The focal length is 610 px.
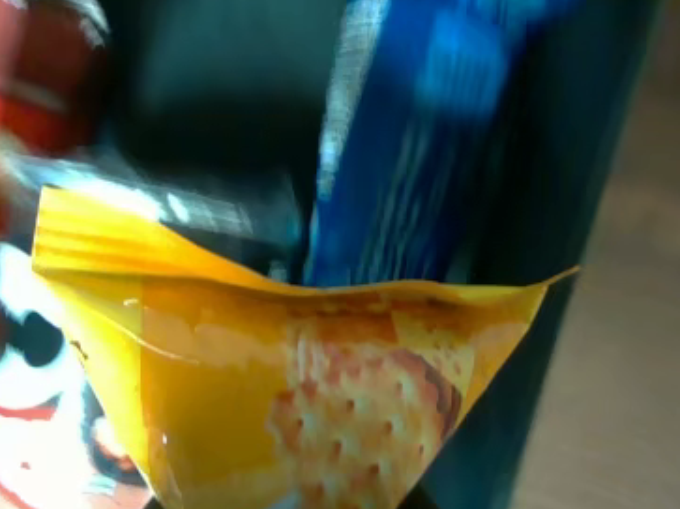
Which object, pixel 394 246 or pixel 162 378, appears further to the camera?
pixel 394 246

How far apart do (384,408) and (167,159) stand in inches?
5.33

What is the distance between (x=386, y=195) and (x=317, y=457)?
0.085 metres

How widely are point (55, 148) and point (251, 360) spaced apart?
0.381 feet

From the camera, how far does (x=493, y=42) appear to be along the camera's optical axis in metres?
0.144

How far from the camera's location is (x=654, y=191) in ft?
0.623

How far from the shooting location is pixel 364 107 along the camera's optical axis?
0.472 feet

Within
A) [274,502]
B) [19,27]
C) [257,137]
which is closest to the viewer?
[274,502]

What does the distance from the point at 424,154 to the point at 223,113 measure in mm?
70

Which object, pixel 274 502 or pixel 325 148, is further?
pixel 325 148

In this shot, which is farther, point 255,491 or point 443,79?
point 443,79

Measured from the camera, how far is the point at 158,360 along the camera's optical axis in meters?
0.071

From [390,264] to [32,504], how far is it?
9.5 centimetres

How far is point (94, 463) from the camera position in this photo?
4.78 inches

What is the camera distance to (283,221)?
141mm

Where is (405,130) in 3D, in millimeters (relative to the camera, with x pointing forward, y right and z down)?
(143, 15, -29)

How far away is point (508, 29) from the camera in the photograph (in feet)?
0.473

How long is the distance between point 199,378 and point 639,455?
0.172 metres

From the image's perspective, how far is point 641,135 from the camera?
0.620 ft

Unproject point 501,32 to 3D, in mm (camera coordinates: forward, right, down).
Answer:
(144, 36, -51)

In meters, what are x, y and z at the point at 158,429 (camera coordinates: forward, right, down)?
(0.069, -0.021, 0.020)

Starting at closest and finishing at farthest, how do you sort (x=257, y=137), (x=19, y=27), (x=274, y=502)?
(x=274, y=502), (x=19, y=27), (x=257, y=137)

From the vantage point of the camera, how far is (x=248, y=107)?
0.183 meters
